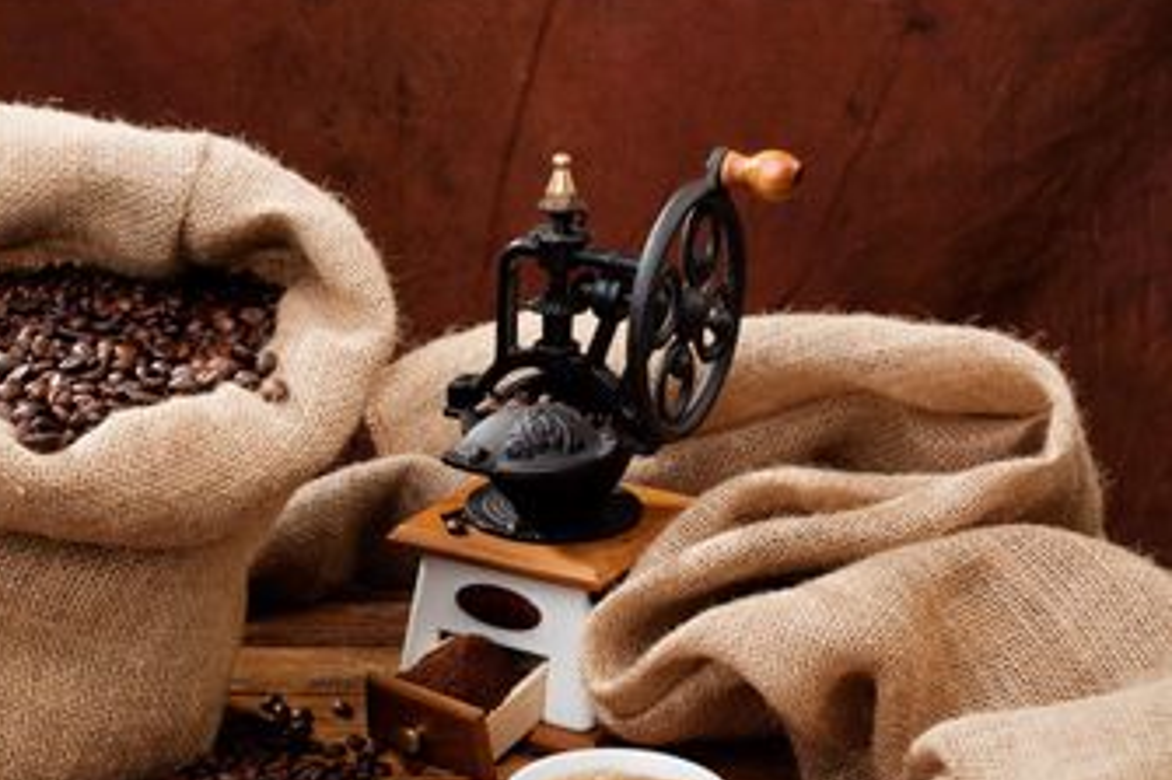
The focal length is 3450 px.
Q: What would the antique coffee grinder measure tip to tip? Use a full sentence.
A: The true length of the antique coffee grinder, not its pixel size, is 0.28 m.
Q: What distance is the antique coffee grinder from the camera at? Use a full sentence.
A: The distance from the camera to the antique coffee grinder is 1.44 m.
